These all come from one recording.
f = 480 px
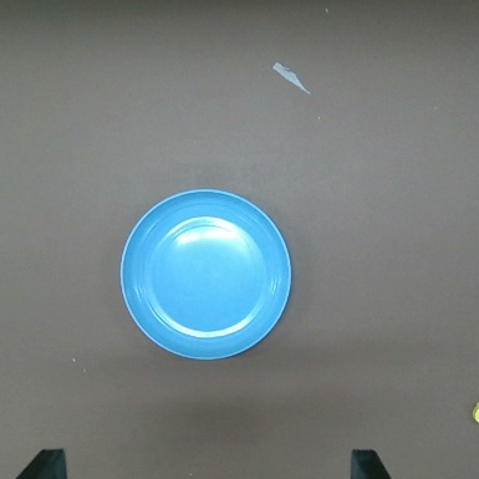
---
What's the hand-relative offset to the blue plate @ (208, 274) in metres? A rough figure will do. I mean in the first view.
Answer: 0.03 meters left, 0.03 meters up and 0.42 meters forward
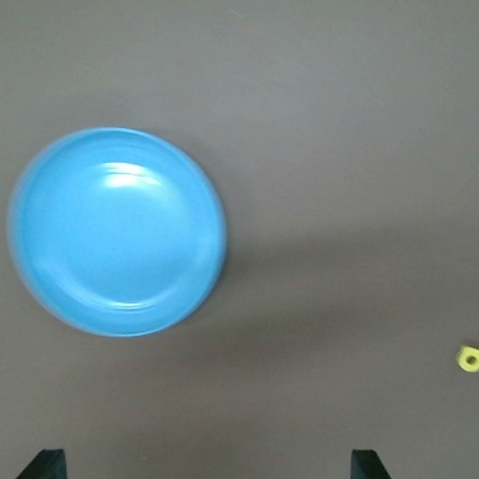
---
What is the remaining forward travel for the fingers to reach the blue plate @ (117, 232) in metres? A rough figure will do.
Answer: 0.31 meters
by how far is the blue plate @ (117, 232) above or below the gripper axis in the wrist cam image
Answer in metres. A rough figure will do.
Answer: 0.08 meters up
